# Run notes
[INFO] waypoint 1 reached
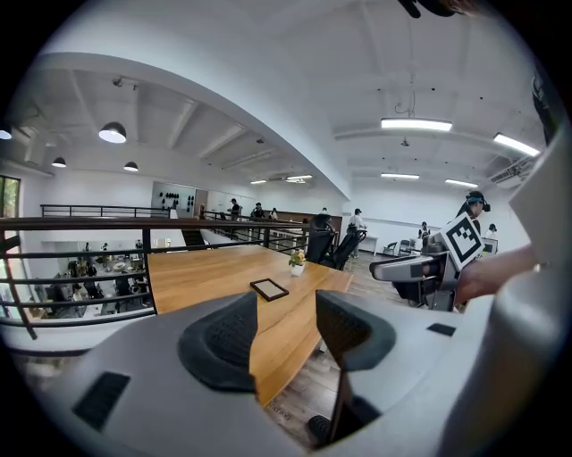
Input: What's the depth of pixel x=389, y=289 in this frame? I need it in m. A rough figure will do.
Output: Looks like 2.0 meters.
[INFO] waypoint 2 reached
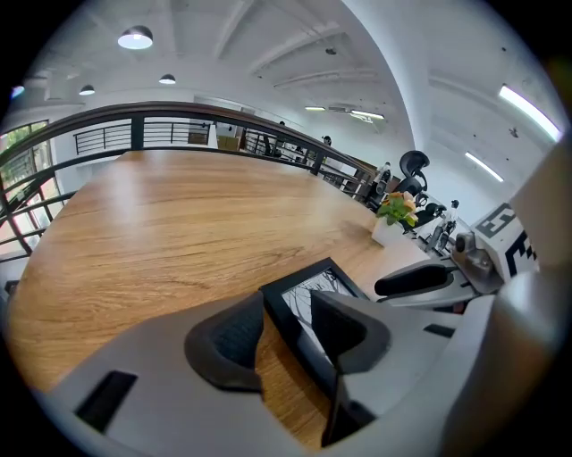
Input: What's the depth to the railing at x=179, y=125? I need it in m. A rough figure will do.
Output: Roughly 3.3 meters from the viewpoint.
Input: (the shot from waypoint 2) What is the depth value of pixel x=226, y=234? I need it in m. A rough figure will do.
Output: 0.2 meters, roughly.
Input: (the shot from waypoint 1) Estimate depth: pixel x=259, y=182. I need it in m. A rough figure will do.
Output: The camera is 5.7 meters from pixel x=259, y=182.
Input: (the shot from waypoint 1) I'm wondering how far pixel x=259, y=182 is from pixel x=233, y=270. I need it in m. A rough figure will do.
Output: 5.5 meters or so.
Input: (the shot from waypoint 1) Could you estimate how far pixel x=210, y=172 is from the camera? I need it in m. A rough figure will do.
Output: 5.4 meters, roughly.
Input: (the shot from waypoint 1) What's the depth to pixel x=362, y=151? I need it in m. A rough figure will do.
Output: 3.4 meters from the camera.
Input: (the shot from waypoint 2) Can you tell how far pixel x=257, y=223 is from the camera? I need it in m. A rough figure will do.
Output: Around 0.2 meters.
